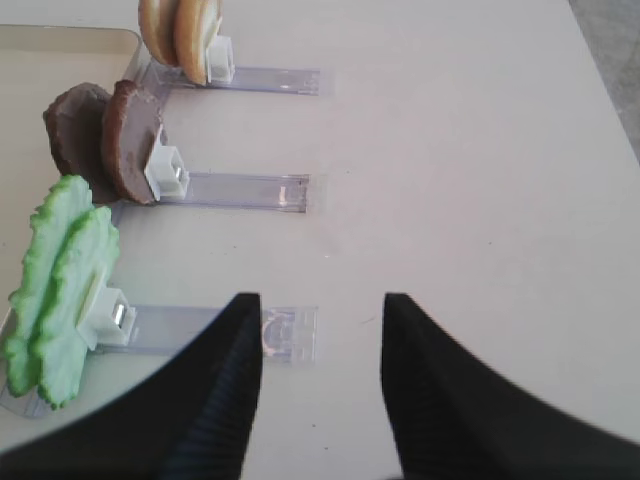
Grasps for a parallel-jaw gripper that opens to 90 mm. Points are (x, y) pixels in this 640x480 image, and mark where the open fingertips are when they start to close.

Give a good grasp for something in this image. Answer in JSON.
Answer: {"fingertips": [[91, 137], [169, 133]]}

